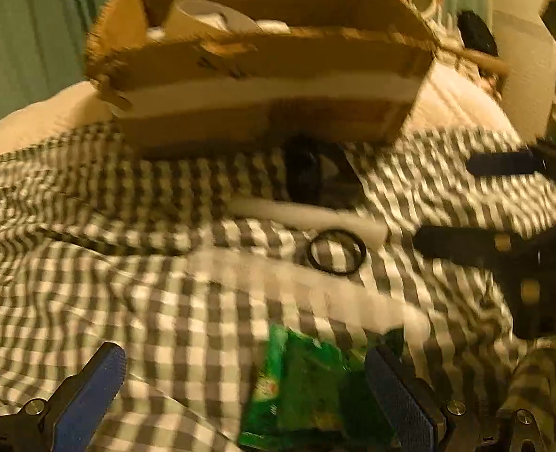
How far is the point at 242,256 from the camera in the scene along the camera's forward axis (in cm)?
19.1

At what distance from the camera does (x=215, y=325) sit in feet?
0.517

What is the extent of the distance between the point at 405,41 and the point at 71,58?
216.1 centimetres

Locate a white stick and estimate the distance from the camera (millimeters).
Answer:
(303, 214), 218 millimeters

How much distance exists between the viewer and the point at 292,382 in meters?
0.125

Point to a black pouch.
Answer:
(317, 172)

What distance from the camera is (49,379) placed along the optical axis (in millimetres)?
121

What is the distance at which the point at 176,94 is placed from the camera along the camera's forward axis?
18.1cm

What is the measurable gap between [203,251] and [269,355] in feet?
0.293

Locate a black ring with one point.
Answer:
(337,252)

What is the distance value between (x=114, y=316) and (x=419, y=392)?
0.175 m

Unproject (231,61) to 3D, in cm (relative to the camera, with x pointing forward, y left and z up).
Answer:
(16.2, 2.6, 10.6)

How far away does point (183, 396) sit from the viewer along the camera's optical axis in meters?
0.128

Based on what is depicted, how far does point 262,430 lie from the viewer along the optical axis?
117 millimetres

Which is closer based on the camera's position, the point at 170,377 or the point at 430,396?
the point at 430,396

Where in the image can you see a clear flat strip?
(303, 285)

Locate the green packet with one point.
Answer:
(305,395)

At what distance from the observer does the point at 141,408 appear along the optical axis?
11.2 centimetres

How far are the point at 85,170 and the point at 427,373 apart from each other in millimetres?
337

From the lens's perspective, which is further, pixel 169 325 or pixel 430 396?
pixel 169 325

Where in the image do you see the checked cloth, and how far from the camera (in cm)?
(67,271), 17.5 cm

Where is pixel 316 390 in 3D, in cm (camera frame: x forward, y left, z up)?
(11.8, -2.0, -7.5)

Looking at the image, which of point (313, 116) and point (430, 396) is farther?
point (313, 116)
